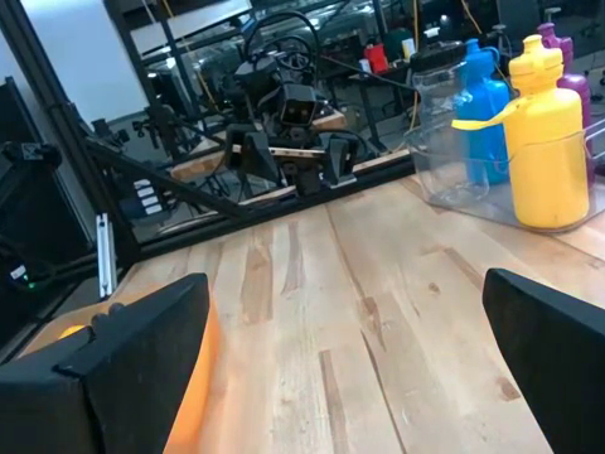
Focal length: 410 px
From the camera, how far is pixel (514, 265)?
approximately 40.6 cm

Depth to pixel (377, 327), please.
approximately 38.7 cm

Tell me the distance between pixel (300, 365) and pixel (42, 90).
approximately 62.8 cm

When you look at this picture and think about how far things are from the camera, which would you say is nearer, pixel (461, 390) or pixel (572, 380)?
pixel (572, 380)

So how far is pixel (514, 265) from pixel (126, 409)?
approximately 41.4 cm

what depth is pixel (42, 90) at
approximately 68.2 cm

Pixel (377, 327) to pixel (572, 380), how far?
approximately 32.0 cm

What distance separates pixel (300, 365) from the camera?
approximately 37.3 cm

